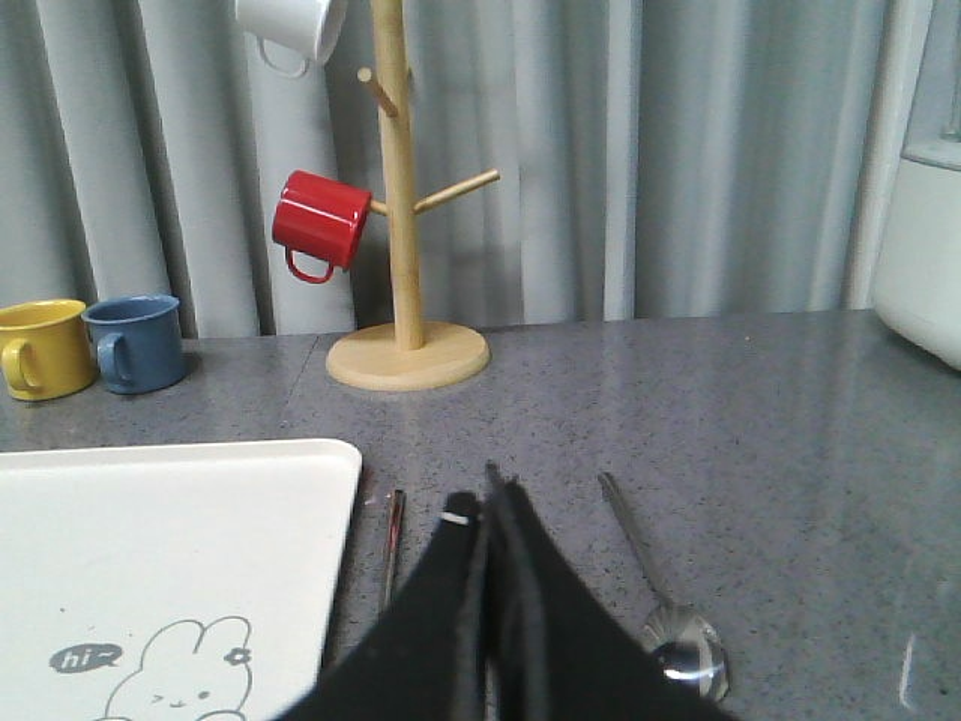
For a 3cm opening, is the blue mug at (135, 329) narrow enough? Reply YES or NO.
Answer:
NO
